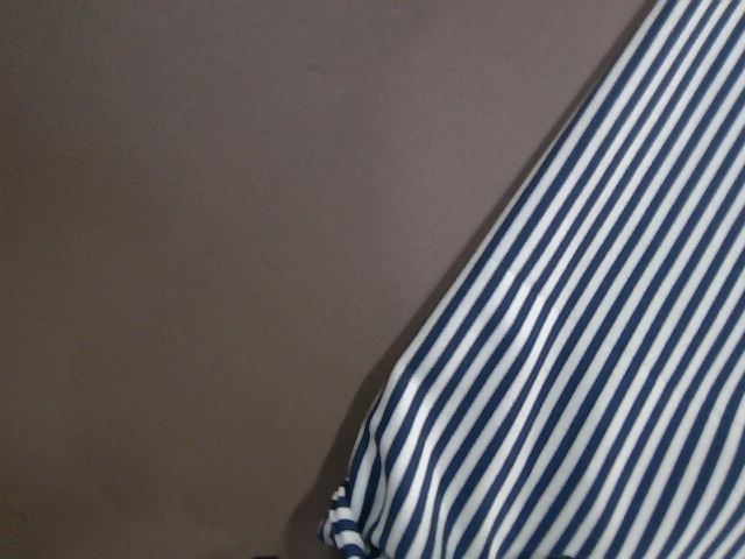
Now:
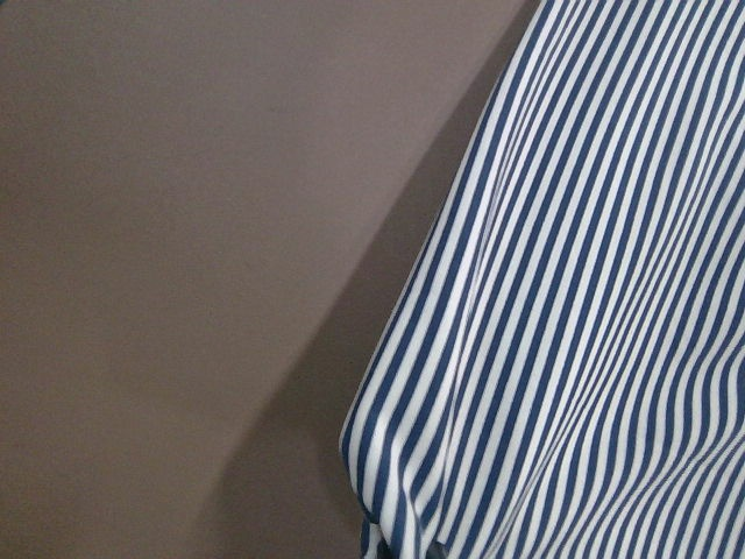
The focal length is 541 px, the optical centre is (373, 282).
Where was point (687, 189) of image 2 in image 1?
out of view
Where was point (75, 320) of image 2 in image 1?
[62, 339]
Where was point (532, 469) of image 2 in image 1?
out of view
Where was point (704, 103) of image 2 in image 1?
out of view
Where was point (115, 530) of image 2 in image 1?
out of view
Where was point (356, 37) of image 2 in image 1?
out of view
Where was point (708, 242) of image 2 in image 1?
out of view
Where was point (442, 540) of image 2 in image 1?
out of view
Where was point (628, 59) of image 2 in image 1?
out of view
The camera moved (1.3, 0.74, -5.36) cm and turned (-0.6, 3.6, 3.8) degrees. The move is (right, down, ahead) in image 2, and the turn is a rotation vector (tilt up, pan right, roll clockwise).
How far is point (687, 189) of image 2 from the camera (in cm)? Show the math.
In image 1: out of view, so can't triangulate
Estimated depth ≈ 23.5 cm
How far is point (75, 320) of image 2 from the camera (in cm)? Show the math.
In image 1: (62, 339)
Lens distortion: small
With the camera's turn undone = (62, 339) rotated by (0.6, -3.6, -3.8) degrees = (20, 358)
Shift in x = 20 − 75 = -55 px
Pixels from centre = 20 − 373 = -353 px
Depth = (focal length × move right − pixels from centre × move ahead) ÷ shift = (541 × 1.3 − (-353) × (-5.36)) ÷ (-55) = (703.3 − 1892.08) ÷ (-55) = -1188.78 ÷ (-55) = 21.6 cm
